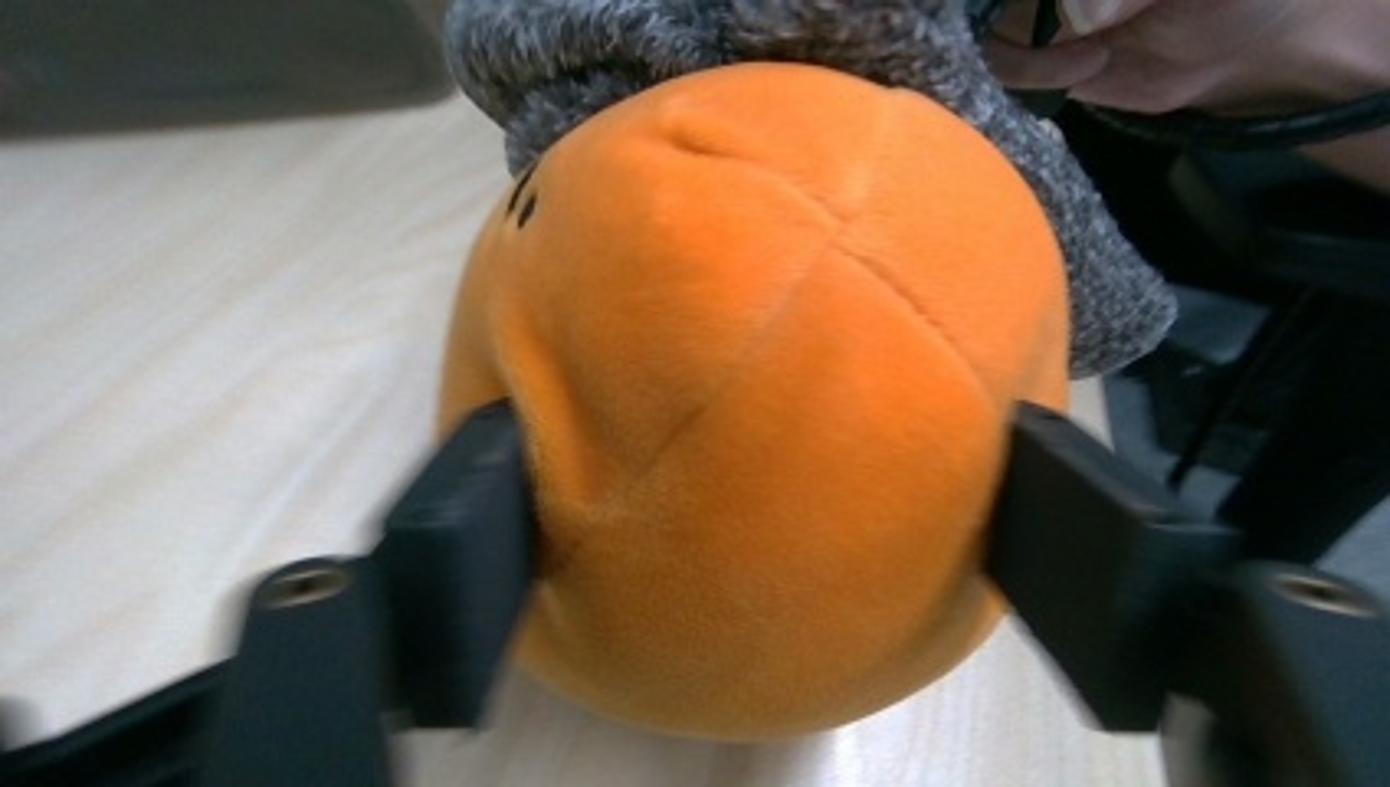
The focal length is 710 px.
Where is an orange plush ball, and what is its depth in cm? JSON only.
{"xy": [758, 322], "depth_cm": 7.6}
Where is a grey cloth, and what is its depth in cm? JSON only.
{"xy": [552, 57], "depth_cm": 13.6}
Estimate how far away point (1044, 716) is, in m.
0.174
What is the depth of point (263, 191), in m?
0.253
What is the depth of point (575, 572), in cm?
8.5
